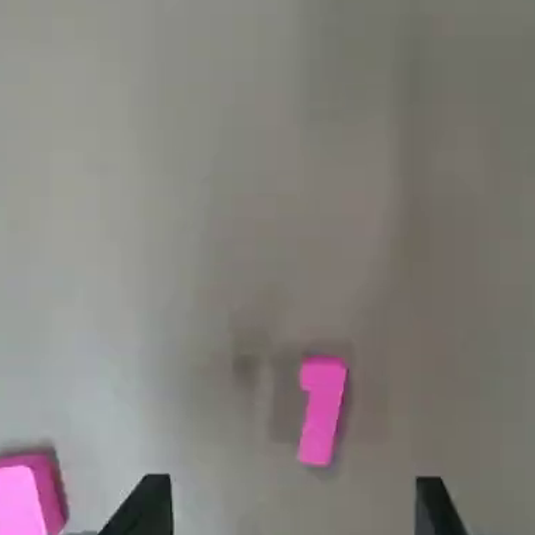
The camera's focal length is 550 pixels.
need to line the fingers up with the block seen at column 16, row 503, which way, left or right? left
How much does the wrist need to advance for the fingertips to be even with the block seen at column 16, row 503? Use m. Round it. 0.04
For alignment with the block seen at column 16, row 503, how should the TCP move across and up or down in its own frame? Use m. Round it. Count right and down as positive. (-0.10, 0.02)
